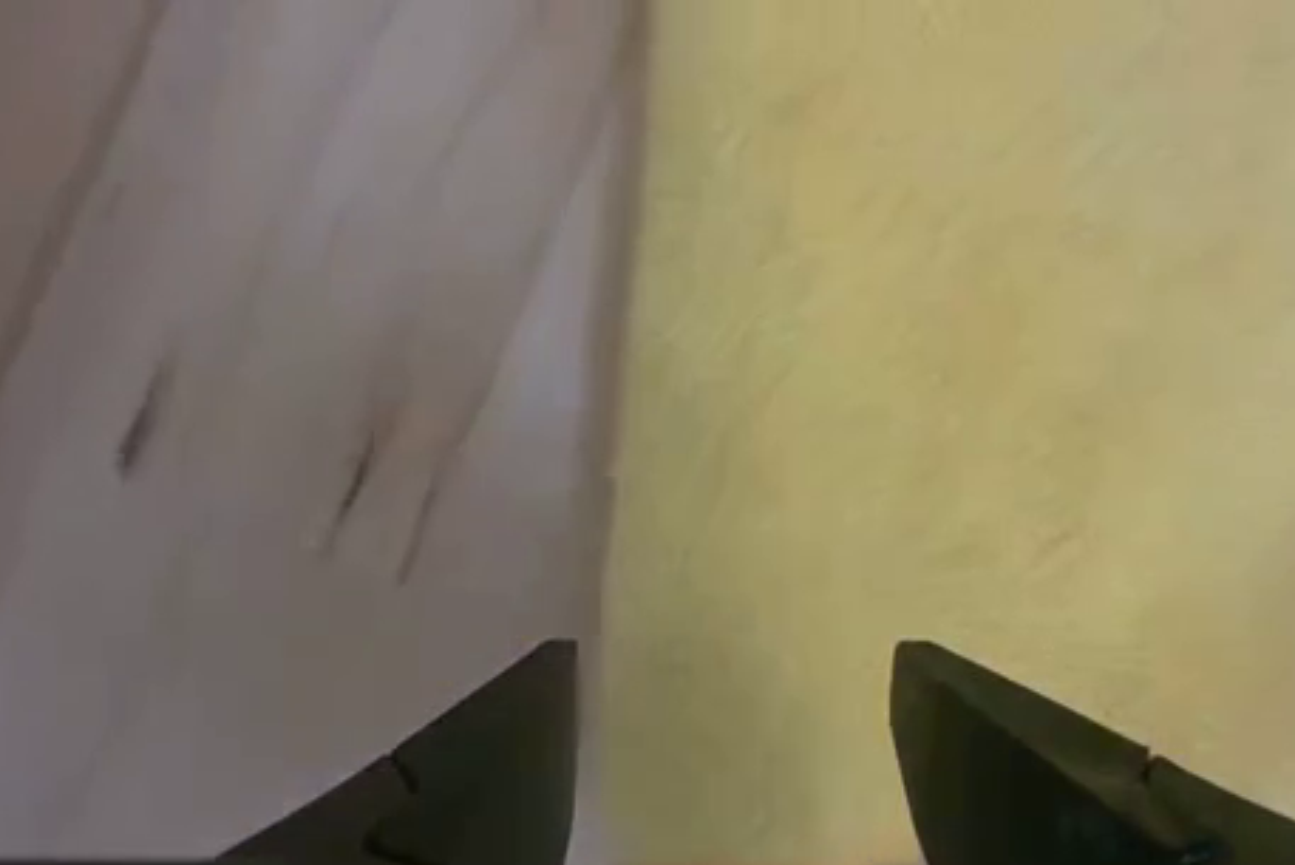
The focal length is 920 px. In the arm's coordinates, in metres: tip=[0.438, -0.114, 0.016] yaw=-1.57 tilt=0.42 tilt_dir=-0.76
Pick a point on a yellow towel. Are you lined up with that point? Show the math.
Yellow towel: pixel (1064, 239)
Spot straight below the gripper: (665, 629)
Gap right in the image: about 0.068 m
Gap up in the image: about 0.062 m
Image right, in the arm's axes = (cos(yaw), sin(yaw)) = (cos(-1.57), sin(-1.57)) = (0.001, -1.000)
Image up, in the arm's axes = (-sin(yaw), cos(yaw)) = (1.000, 0.001)
Move = gap right * image right + gap up * image up = 0.068 * (0.001, -1.000) + 0.062 * (1.000, 0.001) = (0.062, -0.068) m
Target = tip + move = (0.438, -0.114) + (0.062, -0.068) = (0.500, -0.182) m
Length of the move = sqrt(0.062^2 + (-0.068)^2) = 0.092 m
Lined up (within 0.02 m)? 0.092 >= 0.02, so no
